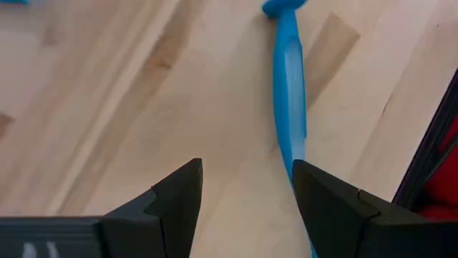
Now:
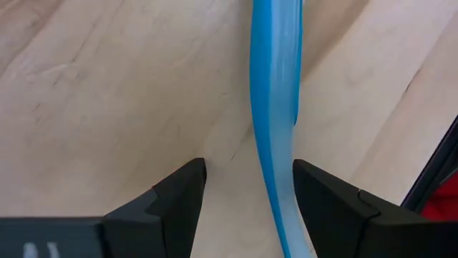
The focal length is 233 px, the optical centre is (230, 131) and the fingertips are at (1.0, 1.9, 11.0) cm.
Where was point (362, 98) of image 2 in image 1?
[349, 119]
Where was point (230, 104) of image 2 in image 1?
[259, 129]
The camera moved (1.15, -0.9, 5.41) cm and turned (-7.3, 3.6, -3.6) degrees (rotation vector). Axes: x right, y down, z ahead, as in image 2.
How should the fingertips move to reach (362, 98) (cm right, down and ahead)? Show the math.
In image 1: (349, 119)
Lens distortion: small
With the camera's turn undone = (349, 119) rotated by (7.3, -3.6, 3.6) degrees = (334, 97)
Disparity in x = 334 - 362 = -28 px
Pixels from centre = 334 - 230 = 104 px
Depth = (focal length * move right - pixels from centre * move ahead) / disparity = (233 * 1.15 - 104 * 5.41) / (-28) = (267.95 - 562.64) / (-28) = -294.69 / (-28) = 10.5 cm
Right of the camera = (x - centre x) * depth / focal length = (362 - 230) * 10.5 / 233 = 5.9 cm
Down from the camera = (y - centre y) * depth / focal length = (98 - 131) * 10.5 / 233 = -1.5 cm
Offset = (right, down, depth) - fingertips = (5.9, -1.5, 10.5) - (1.0, 1.9, 11.0) = (4.9, -3.4, -0.5) cm
If I closed now, would that point be between the fingertips? no
